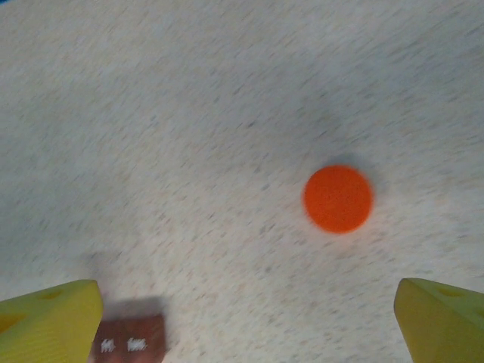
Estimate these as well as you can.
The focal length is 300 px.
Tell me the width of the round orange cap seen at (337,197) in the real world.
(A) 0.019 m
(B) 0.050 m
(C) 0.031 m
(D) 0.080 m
B
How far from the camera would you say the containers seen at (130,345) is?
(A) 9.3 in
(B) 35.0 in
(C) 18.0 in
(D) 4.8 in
A
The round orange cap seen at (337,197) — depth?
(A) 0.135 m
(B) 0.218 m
B
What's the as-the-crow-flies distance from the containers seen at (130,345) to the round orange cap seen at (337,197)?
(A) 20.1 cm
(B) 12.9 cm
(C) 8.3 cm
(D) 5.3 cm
A
